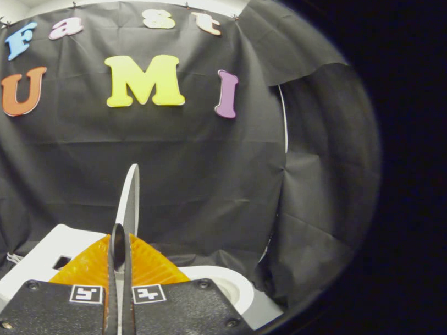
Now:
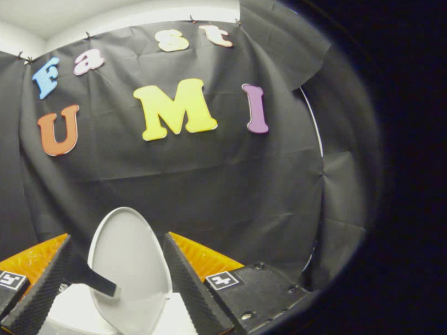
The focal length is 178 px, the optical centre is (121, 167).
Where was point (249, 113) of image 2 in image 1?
[219, 97]
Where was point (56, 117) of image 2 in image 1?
[21, 78]
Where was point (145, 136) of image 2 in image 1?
[109, 102]
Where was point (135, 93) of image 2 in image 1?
[107, 61]
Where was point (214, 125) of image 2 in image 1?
[181, 102]
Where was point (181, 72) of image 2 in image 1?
[159, 48]
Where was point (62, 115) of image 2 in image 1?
[27, 76]
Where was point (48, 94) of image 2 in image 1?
[17, 56]
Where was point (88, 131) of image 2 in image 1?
[52, 93]
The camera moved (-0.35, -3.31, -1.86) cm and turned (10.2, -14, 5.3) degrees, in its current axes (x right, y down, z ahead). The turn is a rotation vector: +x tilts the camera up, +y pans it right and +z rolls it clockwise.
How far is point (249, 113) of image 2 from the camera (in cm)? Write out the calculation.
Same point in image 1: (219, 97)
Lens distortion: too large to triangulate
Depth by eye ≈ 73.4 cm
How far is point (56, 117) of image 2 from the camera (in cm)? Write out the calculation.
Same point in image 1: (21, 78)
Lens distortion: too large to triangulate
Depth by eye ≈ 106.6 cm
